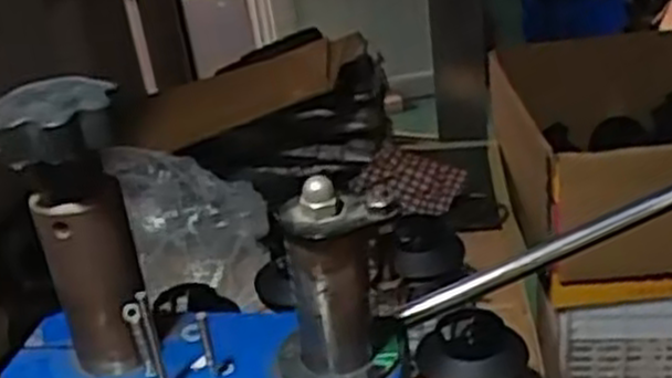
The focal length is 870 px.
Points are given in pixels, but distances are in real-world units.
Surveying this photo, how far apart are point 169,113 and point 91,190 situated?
2.480 feet

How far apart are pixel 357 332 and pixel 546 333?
86.4 cm

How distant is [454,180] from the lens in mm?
1251

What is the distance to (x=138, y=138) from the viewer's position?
1.146m

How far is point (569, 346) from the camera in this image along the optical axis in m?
1.259

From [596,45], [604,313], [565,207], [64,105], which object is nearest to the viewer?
[64,105]

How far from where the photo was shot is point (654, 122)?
1.398m

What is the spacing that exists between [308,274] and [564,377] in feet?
3.263

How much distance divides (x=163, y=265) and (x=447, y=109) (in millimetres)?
805

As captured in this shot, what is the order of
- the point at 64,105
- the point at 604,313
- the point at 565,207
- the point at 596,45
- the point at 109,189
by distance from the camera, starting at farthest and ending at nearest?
the point at 596,45 > the point at 604,313 > the point at 565,207 > the point at 109,189 > the point at 64,105

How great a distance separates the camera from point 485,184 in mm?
1336

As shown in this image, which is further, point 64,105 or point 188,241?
point 188,241

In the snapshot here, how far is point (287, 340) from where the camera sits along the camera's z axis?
455 millimetres

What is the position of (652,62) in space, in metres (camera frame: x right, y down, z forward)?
(0.505, -0.202, 1.362)

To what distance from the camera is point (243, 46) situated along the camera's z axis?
2615 mm

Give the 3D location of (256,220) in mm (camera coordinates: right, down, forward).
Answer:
(-104, 42, 1157)

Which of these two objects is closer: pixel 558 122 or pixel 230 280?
pixel 230 280

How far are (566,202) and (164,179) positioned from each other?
20.16 inches

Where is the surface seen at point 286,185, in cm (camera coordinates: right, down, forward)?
(-7.4, -0.6, 132.3)

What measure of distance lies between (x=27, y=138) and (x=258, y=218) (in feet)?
2.557

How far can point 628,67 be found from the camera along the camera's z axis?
4.452 ft

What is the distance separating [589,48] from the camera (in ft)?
4.373

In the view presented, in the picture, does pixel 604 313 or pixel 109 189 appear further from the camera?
pixel 604 313
